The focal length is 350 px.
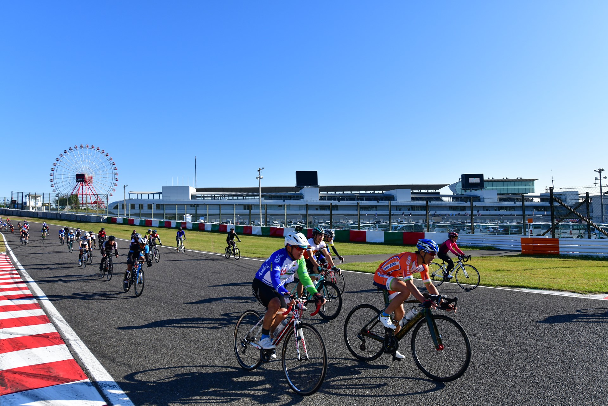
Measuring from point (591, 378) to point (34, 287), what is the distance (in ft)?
45.6

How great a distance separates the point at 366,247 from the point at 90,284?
18.6 meters

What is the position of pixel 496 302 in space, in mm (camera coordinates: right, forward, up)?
(4618, 8484, -2387)

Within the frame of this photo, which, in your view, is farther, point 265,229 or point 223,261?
point 265,229

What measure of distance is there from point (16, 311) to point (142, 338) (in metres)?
4.35

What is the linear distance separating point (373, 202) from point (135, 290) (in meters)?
68.0

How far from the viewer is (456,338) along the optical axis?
14.2 feet

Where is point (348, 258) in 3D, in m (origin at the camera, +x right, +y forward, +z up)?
(2.36, 18.94, -2.97)

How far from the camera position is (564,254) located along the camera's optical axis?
18.8 metres

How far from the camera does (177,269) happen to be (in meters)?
15.3

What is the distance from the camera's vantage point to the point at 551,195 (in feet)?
65.2

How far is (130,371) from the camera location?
4781mm

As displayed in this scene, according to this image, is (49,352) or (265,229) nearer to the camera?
(49,352)

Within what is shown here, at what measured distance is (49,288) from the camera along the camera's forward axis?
432 inches

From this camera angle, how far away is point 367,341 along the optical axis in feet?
17.4

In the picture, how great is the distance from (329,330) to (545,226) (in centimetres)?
1958

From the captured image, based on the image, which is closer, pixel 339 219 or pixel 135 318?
pixel 135 318

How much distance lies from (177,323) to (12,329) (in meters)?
3.07

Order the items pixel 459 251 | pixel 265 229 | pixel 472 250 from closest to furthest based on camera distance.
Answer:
pixel 459 251, pixel 472 250, pixel 265 229

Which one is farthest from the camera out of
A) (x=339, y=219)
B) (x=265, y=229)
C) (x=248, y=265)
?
(x=339, y=219)

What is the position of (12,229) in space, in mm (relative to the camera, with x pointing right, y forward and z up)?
(-35621, 43312, -3235)

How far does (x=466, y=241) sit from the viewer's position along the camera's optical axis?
25.2 metres

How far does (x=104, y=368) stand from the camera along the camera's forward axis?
16.0 feet
